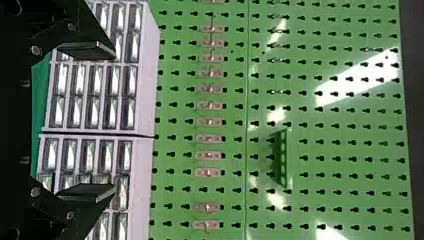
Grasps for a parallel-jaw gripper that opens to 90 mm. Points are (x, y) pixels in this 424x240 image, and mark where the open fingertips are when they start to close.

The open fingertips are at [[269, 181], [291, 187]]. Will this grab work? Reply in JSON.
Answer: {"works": false, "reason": "off_balance"}

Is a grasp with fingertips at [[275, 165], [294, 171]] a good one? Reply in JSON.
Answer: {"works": true}

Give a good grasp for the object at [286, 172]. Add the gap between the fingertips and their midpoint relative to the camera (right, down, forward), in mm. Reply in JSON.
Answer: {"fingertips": [[273, 157], [297, 162]], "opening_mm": 69, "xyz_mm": [201, 105, 602]}

